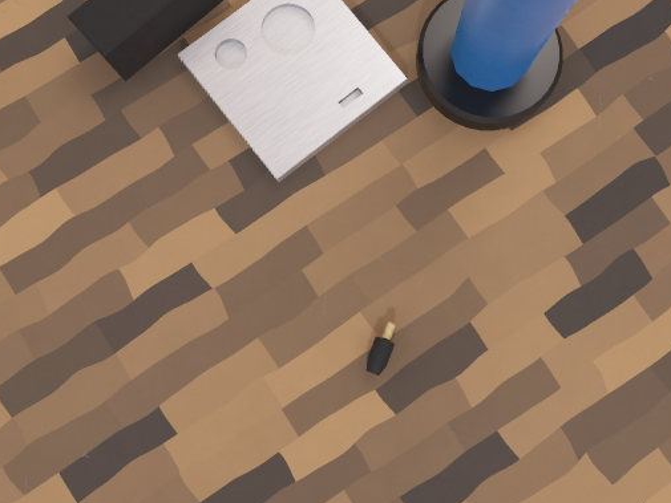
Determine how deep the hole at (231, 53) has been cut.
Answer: 0.2 inches
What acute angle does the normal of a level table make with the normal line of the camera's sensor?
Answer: 7 deg
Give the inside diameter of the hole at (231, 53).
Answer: 0.8 inches
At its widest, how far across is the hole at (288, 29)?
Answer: 1.3 inches
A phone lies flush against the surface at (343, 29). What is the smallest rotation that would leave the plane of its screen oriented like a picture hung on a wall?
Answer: 90 deg
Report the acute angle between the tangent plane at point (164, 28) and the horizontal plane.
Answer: 90 deg
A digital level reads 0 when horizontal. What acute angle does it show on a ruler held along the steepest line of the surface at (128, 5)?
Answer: 0 deg
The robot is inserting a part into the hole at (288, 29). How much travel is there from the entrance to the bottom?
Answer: 0.2 inches
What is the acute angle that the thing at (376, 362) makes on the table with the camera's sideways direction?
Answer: 68 deg
